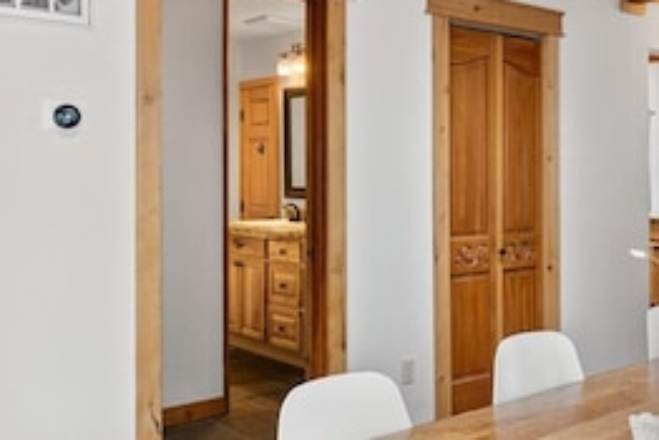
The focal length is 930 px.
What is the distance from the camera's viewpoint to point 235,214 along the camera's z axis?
8.16 metres

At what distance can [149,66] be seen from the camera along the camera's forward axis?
11.6 feet

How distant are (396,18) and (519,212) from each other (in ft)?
4.07

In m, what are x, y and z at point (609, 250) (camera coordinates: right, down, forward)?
(1.62, 0.17, 5.20)

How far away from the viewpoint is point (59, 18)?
338 cm

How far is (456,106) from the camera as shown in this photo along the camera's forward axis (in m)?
4.66

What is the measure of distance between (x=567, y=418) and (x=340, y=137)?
231cm

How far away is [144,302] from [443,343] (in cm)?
153

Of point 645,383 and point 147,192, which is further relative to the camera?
point 147,192

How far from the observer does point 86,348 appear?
11.2 ft

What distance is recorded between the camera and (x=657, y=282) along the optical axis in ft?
24.5

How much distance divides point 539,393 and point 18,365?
1.86 meters

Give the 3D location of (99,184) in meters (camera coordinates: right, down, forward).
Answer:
(-0.78, -0.11, 3.45)

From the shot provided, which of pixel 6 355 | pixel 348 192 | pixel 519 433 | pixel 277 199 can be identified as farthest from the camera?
pixel 277 199

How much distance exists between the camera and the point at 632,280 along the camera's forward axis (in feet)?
17.2

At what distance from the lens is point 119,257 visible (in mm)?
3478

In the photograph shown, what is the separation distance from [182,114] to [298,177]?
7.55ft

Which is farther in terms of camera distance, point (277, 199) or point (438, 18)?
point (277, 199)

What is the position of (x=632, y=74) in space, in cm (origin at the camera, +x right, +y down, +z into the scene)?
(177, -86, 534)

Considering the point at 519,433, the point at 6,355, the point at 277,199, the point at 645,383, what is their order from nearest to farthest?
the point at 519,433 < the point at 645,383 < the point at 6,355 < the point at 277,199

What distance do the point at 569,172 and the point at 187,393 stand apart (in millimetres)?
2438

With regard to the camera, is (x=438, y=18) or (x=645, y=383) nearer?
(x=645, y=383)

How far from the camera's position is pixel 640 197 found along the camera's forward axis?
531 centimetres
